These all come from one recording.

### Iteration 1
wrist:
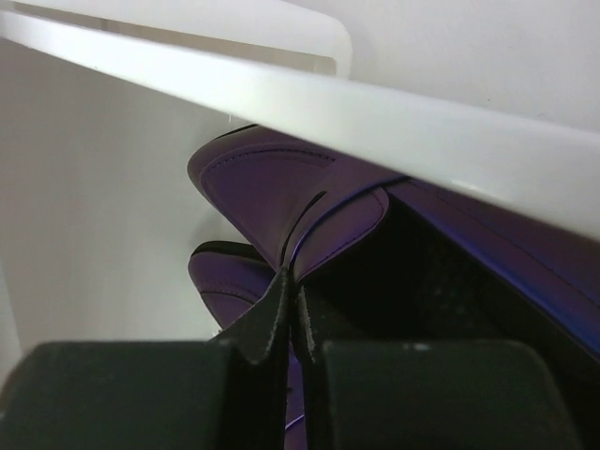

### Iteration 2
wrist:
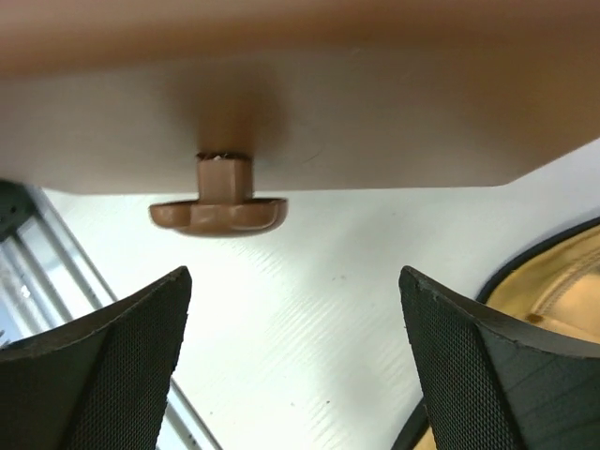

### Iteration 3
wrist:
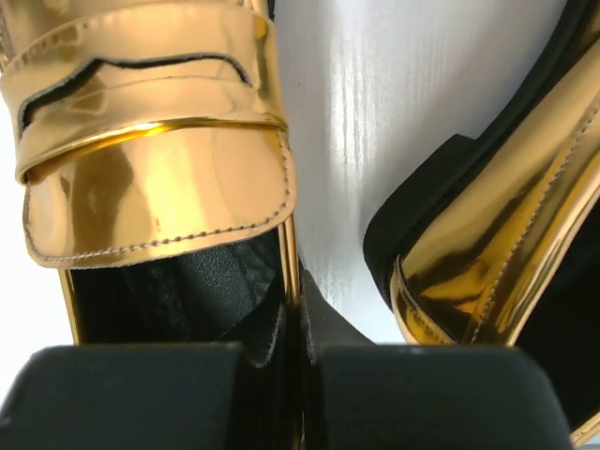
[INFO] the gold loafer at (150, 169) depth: 7.9 cm
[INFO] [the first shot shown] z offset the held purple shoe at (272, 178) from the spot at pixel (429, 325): 4.4 cm
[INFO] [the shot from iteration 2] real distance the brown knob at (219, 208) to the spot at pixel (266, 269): 17.3 cm
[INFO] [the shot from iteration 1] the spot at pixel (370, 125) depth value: 6.6 cm
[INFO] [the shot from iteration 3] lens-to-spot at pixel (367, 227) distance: 18.5 cm
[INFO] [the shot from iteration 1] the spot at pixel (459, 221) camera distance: 11.4 cm
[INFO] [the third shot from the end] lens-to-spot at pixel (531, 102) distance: 22.9 cm
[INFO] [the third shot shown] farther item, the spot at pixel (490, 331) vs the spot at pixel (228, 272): the spot at pixel (228, 272)
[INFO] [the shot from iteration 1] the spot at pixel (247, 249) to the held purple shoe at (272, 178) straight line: 9.2 cm
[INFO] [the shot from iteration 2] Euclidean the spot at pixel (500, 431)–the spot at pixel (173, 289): 10.3 cm
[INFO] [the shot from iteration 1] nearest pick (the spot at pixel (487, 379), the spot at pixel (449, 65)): the spot at pixel (487, 379)
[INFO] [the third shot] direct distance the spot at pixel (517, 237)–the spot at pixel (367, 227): 8.5 cm
